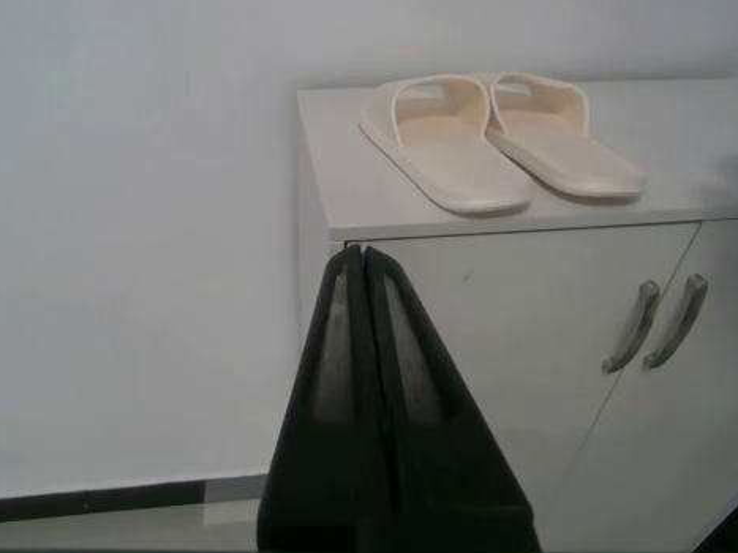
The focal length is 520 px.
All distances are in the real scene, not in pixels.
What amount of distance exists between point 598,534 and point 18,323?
2.482 ft

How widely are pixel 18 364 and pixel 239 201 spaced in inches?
14.87

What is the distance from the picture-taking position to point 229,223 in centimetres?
58.4

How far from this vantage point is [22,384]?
2.122 feet

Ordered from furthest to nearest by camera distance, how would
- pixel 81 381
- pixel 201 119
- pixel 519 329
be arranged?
pixel 81 381
pixel 201 119
pixel 519 329

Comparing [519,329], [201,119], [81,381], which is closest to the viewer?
[519,329]

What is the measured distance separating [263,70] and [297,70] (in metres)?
0.04

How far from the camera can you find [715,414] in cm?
51.2

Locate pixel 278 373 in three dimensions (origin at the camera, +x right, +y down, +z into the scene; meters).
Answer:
(-0.132, 0.140, 0.730)

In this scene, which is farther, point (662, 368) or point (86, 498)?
point (86, 498)

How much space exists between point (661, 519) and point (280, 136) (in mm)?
641

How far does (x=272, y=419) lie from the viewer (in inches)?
30.82

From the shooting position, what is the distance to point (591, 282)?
1.213 ft

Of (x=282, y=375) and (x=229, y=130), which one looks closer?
(x=229, y=130)

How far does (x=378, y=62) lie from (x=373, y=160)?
21.4 centimetres

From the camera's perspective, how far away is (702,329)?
0.43 m

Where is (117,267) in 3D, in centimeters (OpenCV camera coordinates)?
(-30.1, -1.1, 58.4)

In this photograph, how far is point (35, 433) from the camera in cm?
70.3

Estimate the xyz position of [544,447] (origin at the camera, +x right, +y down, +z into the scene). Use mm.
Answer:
(163, 161, 492)

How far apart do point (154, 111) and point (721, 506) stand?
31.20 inches

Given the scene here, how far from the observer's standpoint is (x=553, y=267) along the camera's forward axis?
35.3cm

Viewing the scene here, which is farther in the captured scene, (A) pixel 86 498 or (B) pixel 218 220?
(A) pixel 86 498

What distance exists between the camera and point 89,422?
2.335 ft
